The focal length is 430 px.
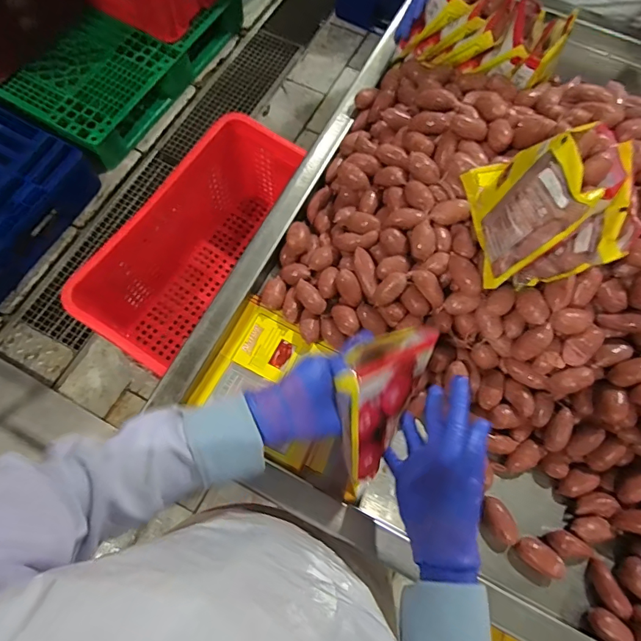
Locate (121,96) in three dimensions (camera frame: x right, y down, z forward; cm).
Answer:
(-75.7, -85.5, 163.1)

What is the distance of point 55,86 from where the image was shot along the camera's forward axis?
160.1cm

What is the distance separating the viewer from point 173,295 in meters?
1.00

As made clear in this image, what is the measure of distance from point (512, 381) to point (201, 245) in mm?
760

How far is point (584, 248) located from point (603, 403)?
202mm

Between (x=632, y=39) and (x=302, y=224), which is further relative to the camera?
(x=632, y=39)

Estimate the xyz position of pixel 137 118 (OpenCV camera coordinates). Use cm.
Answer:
(-72.7, -80.0, 169.8)

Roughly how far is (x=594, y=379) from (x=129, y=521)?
0.55 meters

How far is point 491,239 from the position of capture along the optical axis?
528mm

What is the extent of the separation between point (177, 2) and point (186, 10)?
0.04 metres

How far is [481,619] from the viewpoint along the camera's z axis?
13.91 inches

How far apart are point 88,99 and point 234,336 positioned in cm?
150.1

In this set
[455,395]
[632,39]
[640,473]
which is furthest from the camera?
[632,39]

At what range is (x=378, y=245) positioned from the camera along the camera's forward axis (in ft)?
2.01

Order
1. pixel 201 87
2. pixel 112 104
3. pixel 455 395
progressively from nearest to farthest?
pixel 455 395 → pixel 112 104 → pixel 201 87

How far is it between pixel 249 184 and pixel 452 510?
0.90m

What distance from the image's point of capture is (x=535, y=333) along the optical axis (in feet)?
1.75

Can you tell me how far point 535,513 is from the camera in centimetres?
57.6

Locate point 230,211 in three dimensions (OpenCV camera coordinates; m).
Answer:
(-0.224, -0.271, 1.066)

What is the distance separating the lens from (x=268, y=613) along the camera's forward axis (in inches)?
9.35

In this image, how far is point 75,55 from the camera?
5.294 feet

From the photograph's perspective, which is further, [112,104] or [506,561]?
[112,104]

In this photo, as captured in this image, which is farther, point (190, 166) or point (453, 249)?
point (190, 166)
